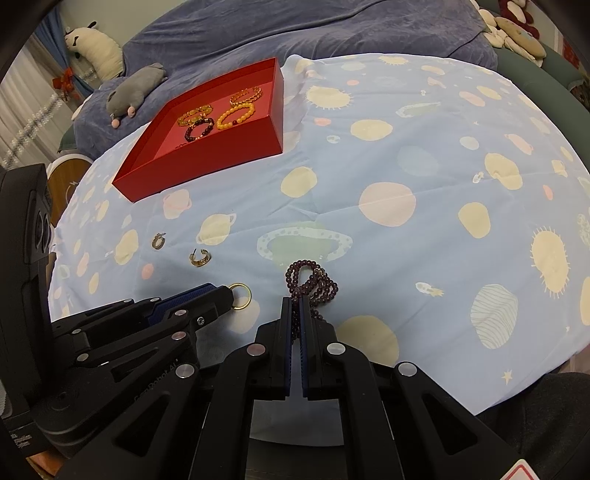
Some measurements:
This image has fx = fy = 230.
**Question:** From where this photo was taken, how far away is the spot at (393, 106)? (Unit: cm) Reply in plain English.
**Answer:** From where the picture was taken, the spot at (393, 106) is about 23.1 cm away.

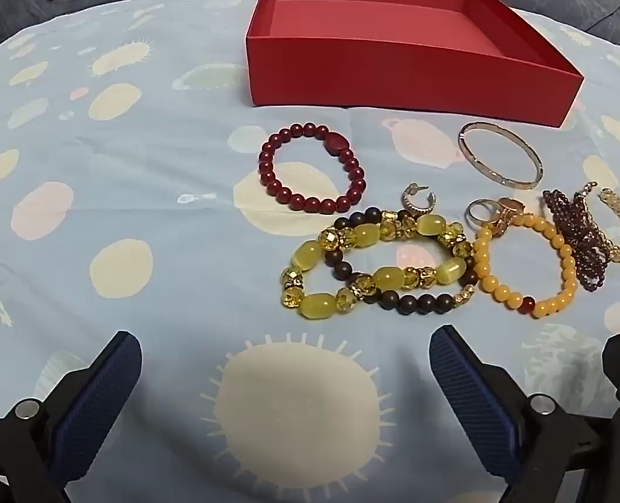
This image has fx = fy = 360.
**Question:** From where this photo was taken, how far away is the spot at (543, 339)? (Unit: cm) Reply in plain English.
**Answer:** From where the picture was taken, the spot at (543, 339) is about 13.9 cm away.

